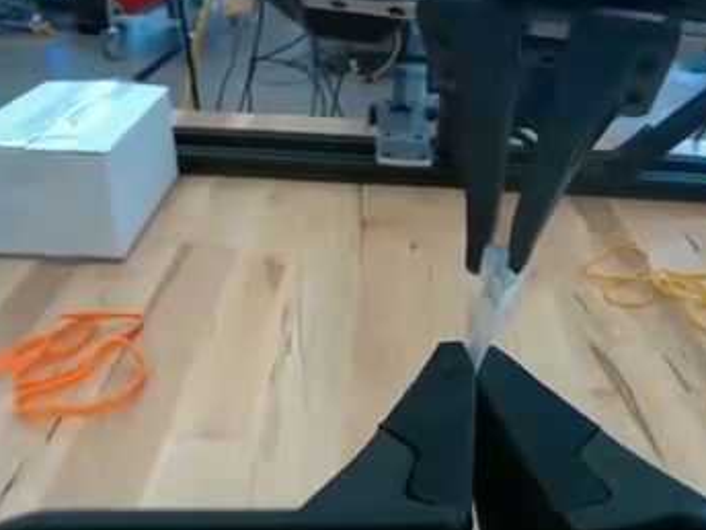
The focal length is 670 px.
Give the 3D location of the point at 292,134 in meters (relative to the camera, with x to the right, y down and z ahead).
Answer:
(-0.057, -0.126, 0.649)

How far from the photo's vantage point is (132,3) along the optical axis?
11.497ft

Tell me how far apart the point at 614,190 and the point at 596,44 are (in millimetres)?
449

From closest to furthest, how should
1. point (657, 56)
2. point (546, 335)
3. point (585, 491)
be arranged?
point (585, 491) < point (657, 56) < point (546, 335)

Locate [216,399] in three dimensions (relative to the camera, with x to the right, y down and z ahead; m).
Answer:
(-0.070, 0.070, 0.354)

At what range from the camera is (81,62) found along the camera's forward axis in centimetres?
347.6

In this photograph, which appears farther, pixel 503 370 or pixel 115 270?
pixel 115 270

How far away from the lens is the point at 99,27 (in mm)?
3933

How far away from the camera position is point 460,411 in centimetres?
7.8

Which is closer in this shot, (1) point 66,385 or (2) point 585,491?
(2) point 585,491

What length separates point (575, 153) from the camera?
0.612 ft

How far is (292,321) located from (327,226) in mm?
130

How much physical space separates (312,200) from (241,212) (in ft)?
0.20

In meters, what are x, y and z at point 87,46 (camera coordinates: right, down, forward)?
(-1.453, -1.202, 3.774)

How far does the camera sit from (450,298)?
1.453ft

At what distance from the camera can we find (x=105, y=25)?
3866mm

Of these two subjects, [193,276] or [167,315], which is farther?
[193,276]

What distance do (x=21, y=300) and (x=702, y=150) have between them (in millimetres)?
659

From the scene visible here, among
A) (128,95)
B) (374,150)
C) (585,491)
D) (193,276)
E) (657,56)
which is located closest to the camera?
(585,491)

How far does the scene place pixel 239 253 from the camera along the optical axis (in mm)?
486

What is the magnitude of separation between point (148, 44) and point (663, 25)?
3881 mm

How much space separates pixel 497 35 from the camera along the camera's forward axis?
18.7 centimetres

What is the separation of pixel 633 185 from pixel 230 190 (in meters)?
0.36
